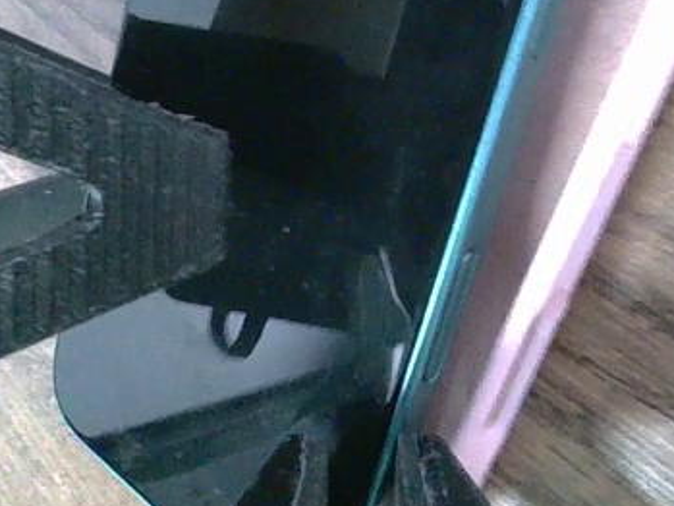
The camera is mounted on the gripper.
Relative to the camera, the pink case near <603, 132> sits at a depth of 9.1 cm.
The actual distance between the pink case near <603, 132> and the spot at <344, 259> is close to 3.6 cm.
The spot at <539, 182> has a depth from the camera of 9.6 cm.
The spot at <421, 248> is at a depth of 9.3 cm.
